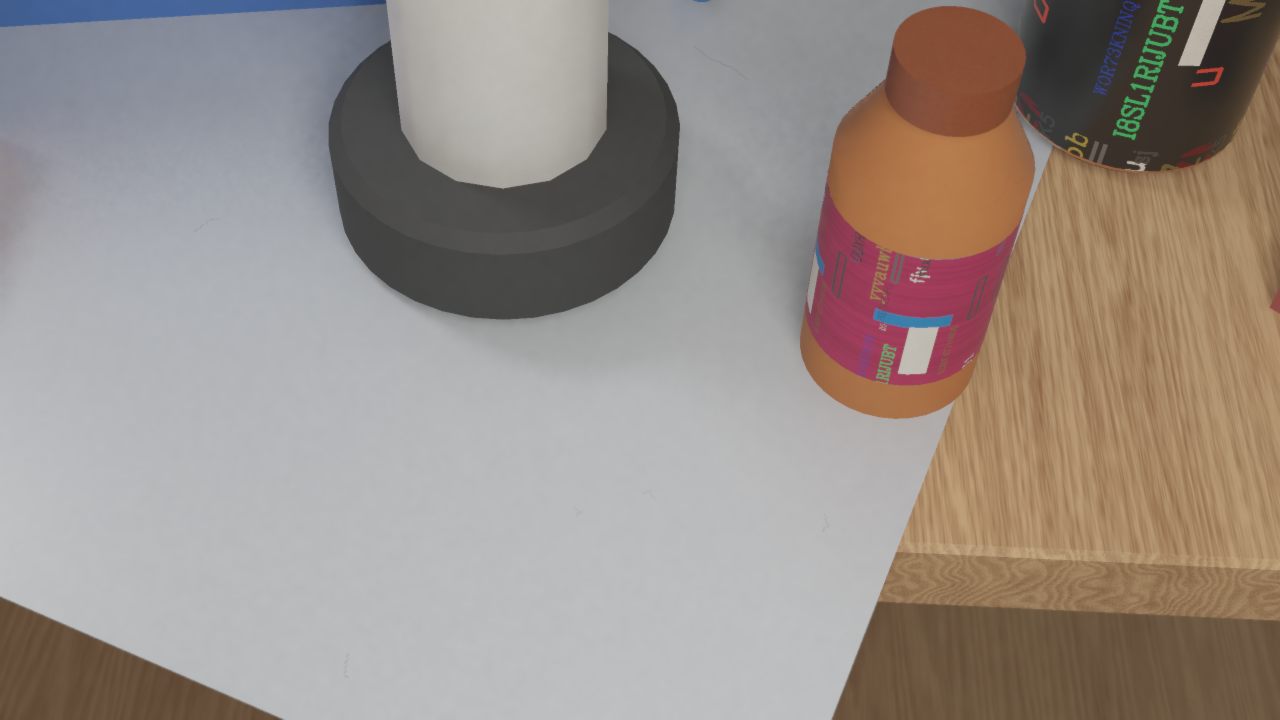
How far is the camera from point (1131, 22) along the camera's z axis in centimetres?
45.2

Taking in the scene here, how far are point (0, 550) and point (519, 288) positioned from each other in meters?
0.148

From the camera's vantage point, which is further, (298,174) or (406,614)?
(298,174)

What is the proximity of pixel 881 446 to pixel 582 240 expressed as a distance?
0.097 meters

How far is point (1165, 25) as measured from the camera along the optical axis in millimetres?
448

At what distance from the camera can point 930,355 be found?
0.415 metres

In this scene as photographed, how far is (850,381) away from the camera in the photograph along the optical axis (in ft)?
1.411

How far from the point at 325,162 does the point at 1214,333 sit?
0.871 ft

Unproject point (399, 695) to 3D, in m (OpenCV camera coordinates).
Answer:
(-0.057, 0.079, 0.382)

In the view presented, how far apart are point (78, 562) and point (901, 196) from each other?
0.724 feet

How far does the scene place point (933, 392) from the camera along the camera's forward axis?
1.411 feet

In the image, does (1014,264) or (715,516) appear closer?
(715,516)

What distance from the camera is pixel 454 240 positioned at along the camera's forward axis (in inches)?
16.84

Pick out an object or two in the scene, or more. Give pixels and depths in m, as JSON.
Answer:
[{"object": "bottle", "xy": [919, 218], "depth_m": 0.377}]

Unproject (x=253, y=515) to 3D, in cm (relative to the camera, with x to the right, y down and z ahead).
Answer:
(-9.8, 4.0, 41.2)

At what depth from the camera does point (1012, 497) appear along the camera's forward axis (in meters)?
0.423

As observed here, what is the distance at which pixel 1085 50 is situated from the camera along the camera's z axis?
467 millimetres

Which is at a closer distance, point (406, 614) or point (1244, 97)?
point (406, 614)
